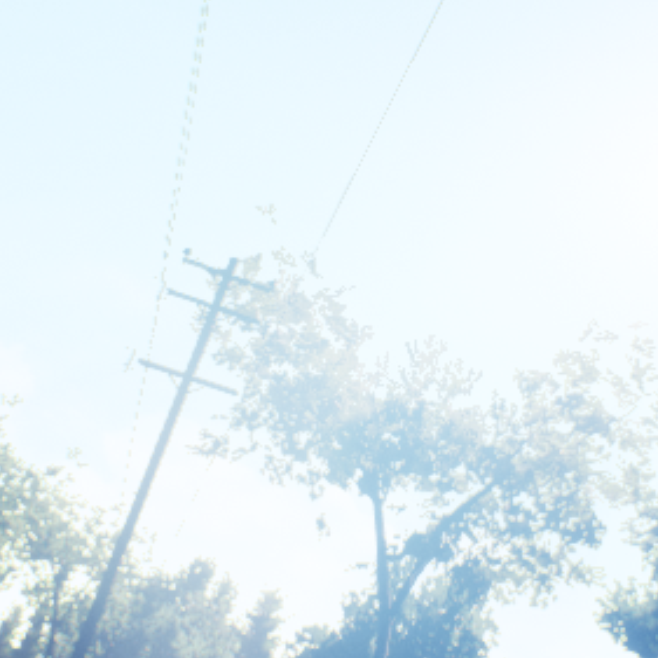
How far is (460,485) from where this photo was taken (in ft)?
100

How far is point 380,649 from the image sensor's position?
22358 millimetres

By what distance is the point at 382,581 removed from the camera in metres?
23.7

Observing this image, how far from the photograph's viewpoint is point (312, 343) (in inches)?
1056

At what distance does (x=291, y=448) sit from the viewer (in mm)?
23842

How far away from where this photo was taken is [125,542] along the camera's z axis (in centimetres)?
1387

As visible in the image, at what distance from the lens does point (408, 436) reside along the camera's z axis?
1143 inches
